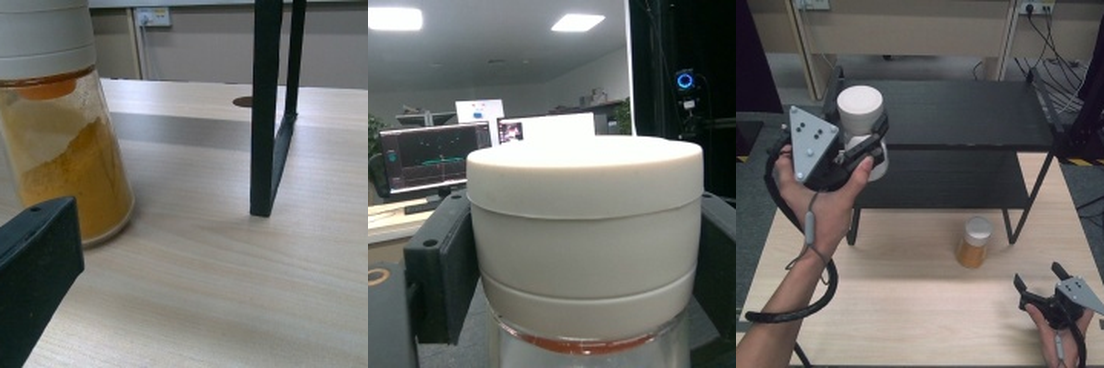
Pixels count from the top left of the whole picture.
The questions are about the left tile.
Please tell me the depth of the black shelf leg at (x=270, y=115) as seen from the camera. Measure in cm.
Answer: I'd estimate 11.1 centimeters.
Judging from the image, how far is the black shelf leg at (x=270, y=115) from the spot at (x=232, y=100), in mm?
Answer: Estimated: 180 millimeters.
